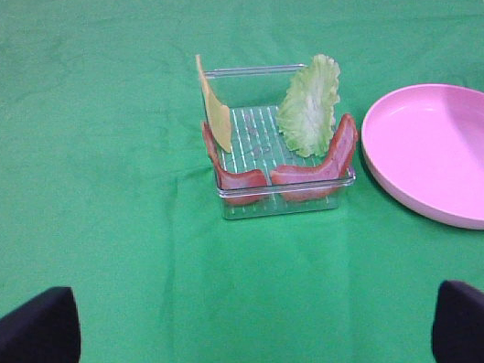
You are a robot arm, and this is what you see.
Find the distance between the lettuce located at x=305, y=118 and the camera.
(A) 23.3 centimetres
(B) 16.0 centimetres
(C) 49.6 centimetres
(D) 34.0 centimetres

C

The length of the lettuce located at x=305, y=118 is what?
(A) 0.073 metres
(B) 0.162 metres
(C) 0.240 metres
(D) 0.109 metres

D

